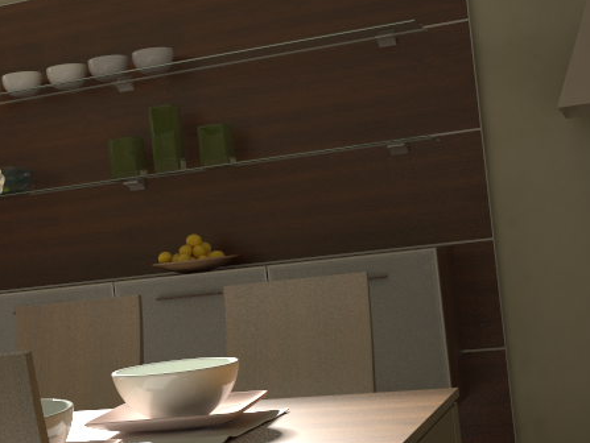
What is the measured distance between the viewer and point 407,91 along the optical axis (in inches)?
176

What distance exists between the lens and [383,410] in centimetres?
207

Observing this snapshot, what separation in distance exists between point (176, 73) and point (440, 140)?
1076mm

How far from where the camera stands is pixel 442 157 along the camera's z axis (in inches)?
174

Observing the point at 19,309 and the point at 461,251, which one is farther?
the point at 461,251

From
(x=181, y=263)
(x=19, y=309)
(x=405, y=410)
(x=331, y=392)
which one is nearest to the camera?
(x=405, y=410)

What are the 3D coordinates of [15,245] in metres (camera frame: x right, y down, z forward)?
(-1.20, 0.10, 4.93)

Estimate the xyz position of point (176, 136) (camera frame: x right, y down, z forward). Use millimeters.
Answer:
(-460, -329, 4516)

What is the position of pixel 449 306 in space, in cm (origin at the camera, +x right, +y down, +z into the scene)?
(55, 30, 423)

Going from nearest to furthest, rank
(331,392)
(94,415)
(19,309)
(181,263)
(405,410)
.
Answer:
(405,410) < (94,415) < (331,392) < (19,309) < (181,263)

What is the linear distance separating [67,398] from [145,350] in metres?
1.50

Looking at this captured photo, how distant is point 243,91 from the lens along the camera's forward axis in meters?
4.64

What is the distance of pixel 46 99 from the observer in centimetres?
488

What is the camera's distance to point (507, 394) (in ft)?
14.3

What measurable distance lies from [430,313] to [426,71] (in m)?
0.94

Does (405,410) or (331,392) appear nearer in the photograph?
(405,410)

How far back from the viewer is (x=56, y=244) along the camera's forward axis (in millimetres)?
4873

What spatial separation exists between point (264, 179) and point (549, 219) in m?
1.08

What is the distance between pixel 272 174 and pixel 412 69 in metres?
0.67

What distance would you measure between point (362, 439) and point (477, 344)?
2.67 meters

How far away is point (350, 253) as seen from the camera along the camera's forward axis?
14.9 feet

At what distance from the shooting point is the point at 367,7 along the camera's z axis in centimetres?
450

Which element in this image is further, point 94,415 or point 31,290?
point 31,290
